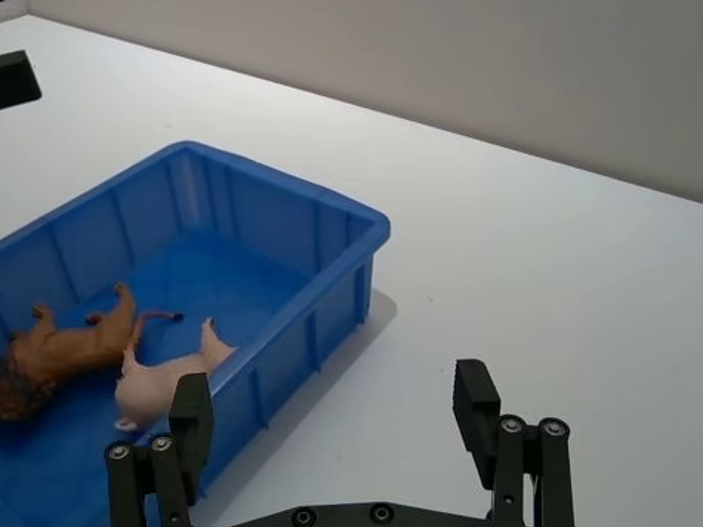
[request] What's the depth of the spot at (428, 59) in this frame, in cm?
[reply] 52.8 cm
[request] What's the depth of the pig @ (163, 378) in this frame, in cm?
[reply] 30.3 cm
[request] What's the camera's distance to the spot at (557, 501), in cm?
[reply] 13.6 cm
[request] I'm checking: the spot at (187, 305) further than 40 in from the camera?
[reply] no
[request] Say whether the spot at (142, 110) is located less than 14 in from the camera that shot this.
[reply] no
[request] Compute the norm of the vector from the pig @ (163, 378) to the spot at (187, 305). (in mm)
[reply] 81 mm
